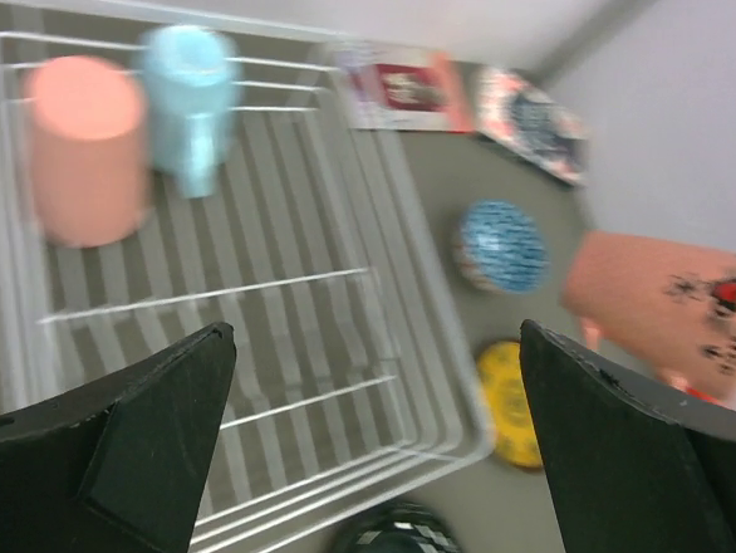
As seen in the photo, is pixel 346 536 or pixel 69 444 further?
pixel 346 536

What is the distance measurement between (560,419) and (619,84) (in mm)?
781

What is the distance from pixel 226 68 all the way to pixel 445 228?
1.092 ft

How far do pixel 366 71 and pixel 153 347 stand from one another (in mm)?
434

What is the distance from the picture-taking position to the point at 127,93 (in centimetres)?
30.6

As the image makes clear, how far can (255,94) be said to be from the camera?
53.5 centimetres

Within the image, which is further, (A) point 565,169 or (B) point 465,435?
(A) point 565,169

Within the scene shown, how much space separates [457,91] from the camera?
2.351ft

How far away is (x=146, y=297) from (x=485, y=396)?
0.367 metres

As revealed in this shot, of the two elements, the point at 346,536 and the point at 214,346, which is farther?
the point at 346,536

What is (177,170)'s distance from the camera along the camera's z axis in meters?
0.432

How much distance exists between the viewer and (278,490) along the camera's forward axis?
41.3cm

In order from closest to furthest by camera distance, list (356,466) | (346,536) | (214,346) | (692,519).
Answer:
(692,519) < (214,346) < (346,536) < (356,466)

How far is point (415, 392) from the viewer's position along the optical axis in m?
0.514

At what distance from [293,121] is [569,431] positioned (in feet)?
1.652

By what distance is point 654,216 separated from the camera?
2.352ft

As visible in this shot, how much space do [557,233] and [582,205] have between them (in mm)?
102

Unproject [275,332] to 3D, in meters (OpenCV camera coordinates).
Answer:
(-0.085, 0.052, 0.456)

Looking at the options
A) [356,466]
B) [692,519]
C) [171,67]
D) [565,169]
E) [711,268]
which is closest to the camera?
[692,519]

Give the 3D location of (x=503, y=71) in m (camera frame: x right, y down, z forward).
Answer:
(0.223, -0.339, 0.799)

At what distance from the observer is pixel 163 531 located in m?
0.103

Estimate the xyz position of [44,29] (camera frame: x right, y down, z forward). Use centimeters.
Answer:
(-30.0, -22.9, 44.9)

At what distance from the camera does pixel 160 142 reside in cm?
40.6
